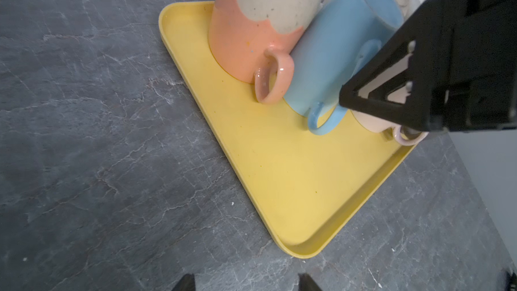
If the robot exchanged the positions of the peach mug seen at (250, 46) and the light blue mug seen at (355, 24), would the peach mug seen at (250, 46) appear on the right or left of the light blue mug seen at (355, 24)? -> right
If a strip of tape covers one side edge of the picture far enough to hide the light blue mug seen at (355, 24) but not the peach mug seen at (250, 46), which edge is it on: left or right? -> right
